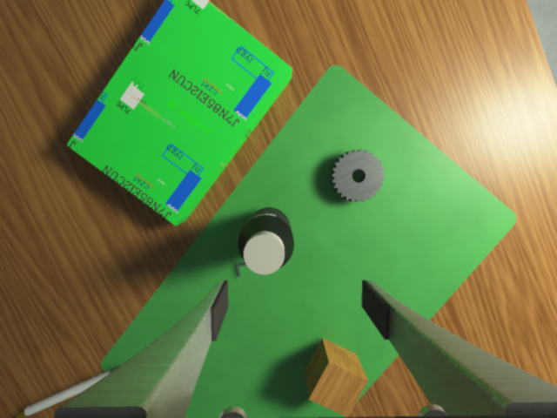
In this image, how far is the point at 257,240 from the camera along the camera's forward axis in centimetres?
21.1

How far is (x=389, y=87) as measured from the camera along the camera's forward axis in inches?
12.00

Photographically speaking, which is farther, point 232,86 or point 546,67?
point 546,67

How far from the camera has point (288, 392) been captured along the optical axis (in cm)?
34.1

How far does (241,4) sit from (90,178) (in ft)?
0.80

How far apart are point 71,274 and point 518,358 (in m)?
0.52

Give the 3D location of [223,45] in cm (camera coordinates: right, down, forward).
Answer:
(-5.2, -15.3, 27.3)

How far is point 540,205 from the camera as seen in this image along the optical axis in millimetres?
318

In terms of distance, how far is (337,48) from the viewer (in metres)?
0.30

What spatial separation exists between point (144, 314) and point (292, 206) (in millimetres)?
209

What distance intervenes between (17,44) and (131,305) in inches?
11.78

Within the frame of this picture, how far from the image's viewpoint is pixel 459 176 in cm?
31.4

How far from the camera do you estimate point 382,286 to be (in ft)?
1.07

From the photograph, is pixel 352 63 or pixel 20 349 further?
pixel 20 349

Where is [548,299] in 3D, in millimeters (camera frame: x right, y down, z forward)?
(306, 102, 329)

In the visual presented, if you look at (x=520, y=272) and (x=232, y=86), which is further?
(x=520, y=272)

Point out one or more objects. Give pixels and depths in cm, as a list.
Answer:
- bottle (265,243): 21.1 cm
- book (180,106): 27.9 cm
- gear (366,172): 29.7 cm
- hex key (238,267): 32.2 cm
- cube (335,377): 29.1 cm
- pen (62,395): 33.1 cm

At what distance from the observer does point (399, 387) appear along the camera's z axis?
0.34m
